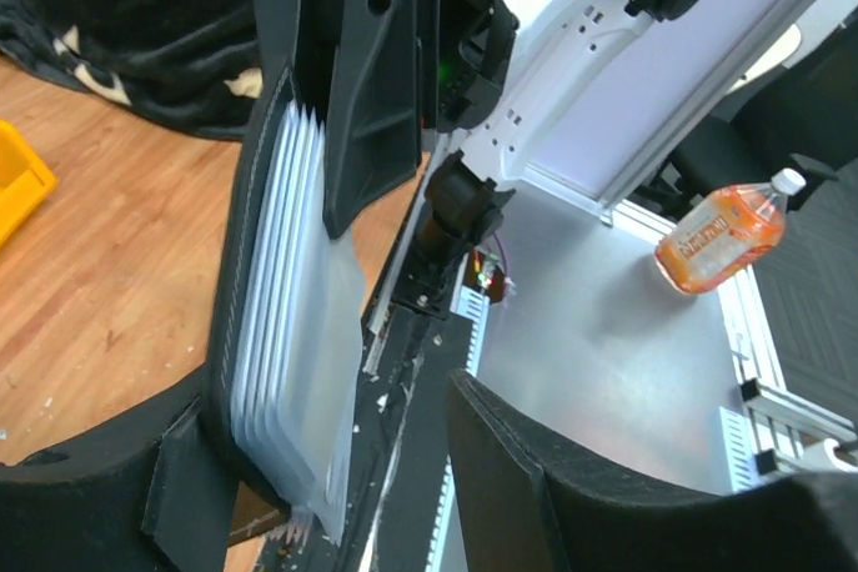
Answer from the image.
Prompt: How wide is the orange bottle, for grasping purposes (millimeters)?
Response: Around 109 mm across.

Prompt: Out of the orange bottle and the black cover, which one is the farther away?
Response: The orange bottle, I'd say.

